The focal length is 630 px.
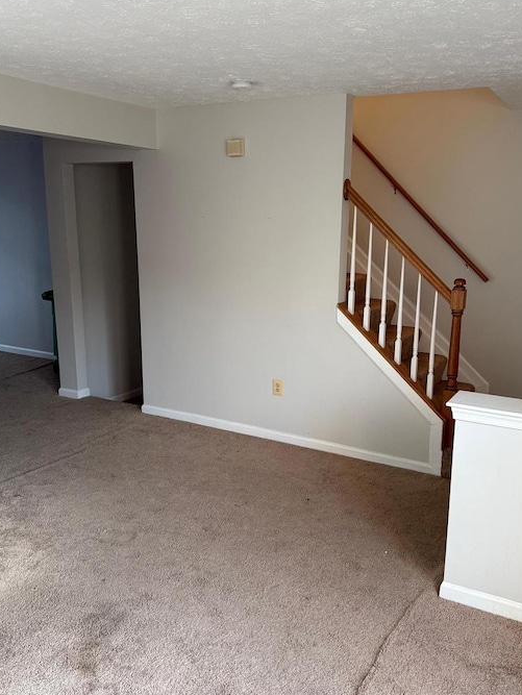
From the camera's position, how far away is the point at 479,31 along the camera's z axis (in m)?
2.39

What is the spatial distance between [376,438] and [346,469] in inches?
11.3

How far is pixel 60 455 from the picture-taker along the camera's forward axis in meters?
3.99

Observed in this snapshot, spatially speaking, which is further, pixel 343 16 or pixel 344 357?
pixel 344 357

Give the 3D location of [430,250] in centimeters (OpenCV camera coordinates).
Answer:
(122, -70, 451)

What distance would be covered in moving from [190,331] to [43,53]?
2.13 m

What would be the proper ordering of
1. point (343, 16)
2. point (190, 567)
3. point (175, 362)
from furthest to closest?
1. point (175, 362)
2. point (190, 567)
3. point (343, 16)

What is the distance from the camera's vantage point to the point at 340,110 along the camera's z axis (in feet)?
12.0

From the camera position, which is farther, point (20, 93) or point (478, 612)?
point (20, 93)

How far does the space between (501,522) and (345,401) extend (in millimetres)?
1709

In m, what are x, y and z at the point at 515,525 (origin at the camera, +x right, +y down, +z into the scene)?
(0.94, 0.66, 2.30)

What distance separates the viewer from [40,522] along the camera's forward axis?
311 cm

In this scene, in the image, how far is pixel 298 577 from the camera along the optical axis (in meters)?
2.62

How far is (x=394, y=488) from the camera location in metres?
3.52

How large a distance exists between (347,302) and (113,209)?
8.01 ft

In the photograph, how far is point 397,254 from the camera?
4.69 metres

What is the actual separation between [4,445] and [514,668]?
3.33 meters

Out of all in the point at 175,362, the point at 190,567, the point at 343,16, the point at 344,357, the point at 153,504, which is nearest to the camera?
the point at 343,16

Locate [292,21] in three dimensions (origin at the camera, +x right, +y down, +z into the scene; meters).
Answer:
(0.11, -1.18, 2.30)

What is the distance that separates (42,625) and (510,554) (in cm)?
177

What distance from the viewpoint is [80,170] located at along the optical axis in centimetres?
502

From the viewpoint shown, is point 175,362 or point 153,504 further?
point 175,362

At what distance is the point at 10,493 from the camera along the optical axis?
3.45 meters
